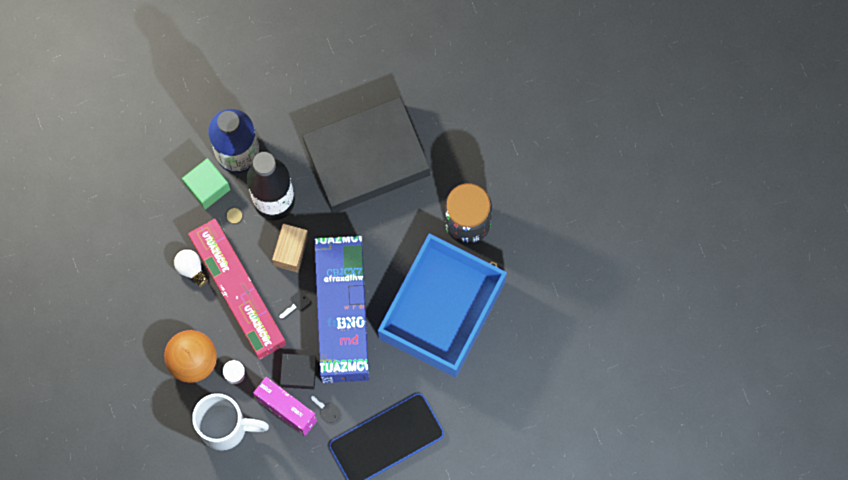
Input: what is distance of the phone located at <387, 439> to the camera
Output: 3.92 m
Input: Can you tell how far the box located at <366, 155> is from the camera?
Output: 3.97 m
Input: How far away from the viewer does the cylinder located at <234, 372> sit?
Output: 3.93 m
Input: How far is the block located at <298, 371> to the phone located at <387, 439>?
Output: 0.16 m
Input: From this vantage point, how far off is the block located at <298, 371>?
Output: 3.92 m
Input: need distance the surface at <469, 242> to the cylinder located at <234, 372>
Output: 0.38 m
